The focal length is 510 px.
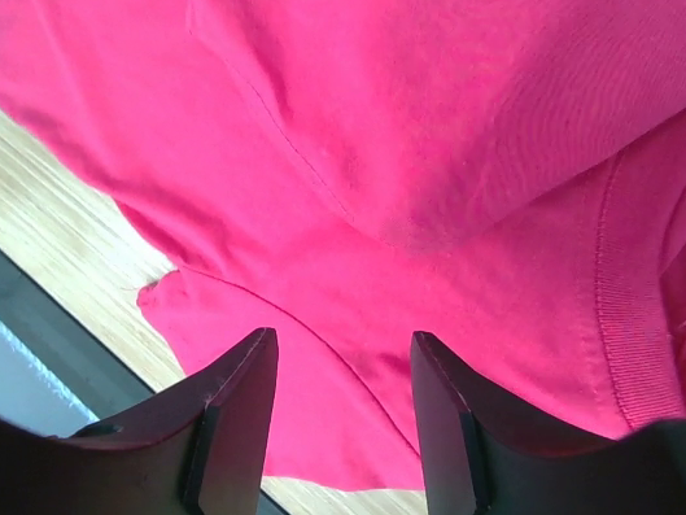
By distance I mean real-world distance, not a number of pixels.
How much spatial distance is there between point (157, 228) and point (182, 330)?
0.073m

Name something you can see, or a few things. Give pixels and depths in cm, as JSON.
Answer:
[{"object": "pink cloth", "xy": [454, 123], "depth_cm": 16.0}]

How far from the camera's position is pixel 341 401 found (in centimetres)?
26.2

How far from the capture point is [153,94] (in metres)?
0.243

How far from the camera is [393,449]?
25.4 cm

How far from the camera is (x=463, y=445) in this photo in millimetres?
79

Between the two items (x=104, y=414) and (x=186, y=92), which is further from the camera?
(x=104, y=414)

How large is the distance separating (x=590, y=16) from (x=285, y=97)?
3.91 inches

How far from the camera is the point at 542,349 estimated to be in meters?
0.178

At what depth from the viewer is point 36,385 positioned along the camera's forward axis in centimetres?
53.2

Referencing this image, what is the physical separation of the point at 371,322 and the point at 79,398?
374 mm

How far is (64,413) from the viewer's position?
0.520 metres

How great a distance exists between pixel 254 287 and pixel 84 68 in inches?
5.61

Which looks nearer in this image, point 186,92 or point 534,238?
point 534,238

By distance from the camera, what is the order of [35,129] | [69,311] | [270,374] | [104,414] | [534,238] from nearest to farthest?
1. [270,374]
2. [534,238]
3. [35,129]
4. [69,311]
5. [104,414]

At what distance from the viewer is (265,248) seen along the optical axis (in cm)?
24.5

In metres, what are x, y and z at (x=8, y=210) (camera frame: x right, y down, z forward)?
(-0.260, -0.036, 0.396)

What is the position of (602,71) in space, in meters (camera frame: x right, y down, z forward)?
(0.068, -0.049, 0.134)
